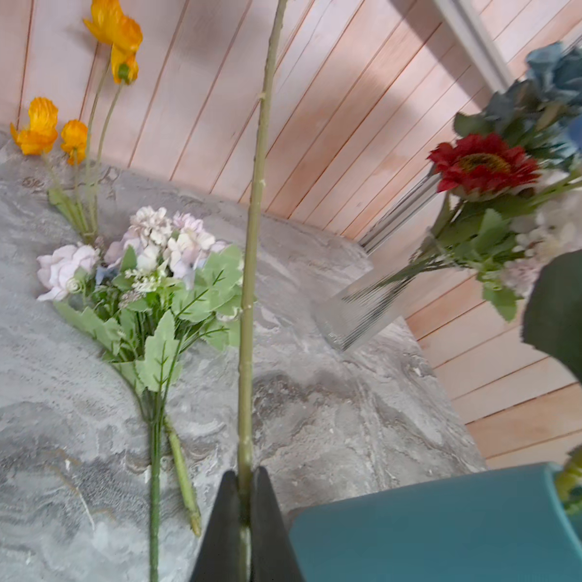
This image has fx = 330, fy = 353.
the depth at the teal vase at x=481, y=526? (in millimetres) Roughly 183 mm.
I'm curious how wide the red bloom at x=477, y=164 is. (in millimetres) Best guess: 87 mm.
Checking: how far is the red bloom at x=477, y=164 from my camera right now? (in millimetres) Depth: 336 mm.
